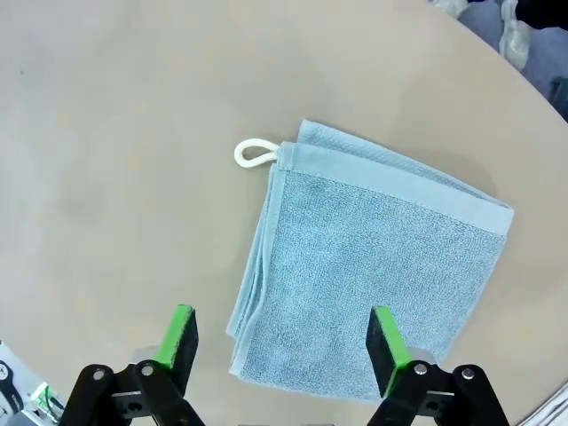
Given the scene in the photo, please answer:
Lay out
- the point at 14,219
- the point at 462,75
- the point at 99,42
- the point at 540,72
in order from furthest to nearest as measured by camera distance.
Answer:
1. the point at 540,72
2. the point at 14,219
3. the point at 99,42
4. the point at 462,75

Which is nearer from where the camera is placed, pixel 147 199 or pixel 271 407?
pixel 147 199

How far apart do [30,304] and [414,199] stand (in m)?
0.428

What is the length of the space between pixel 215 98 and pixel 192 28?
0.059m

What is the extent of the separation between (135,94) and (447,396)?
26.2cm

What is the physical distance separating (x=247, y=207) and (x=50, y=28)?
26.5 centimetres

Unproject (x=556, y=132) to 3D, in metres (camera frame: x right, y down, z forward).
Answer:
(0.213, -0.069, 0.182)

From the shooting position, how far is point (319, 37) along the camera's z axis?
191 millimetres

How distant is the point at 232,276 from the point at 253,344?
62 mm

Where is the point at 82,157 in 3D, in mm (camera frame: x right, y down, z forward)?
(-176, -54, 235)

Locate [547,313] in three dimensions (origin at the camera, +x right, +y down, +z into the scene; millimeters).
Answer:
(244, 88, 219)

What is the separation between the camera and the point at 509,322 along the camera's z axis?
226 millimetres

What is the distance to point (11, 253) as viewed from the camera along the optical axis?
280 mm

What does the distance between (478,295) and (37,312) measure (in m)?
0.467

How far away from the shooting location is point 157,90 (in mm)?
213

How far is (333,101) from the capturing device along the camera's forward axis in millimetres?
202

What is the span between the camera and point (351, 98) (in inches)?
7.87

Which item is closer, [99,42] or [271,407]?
[99,42]

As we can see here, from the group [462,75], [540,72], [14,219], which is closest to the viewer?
[462,75]

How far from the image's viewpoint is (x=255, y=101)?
208 millimetres

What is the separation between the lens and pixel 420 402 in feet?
0.243

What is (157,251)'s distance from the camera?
24.7cm

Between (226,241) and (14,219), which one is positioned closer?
(226,241)
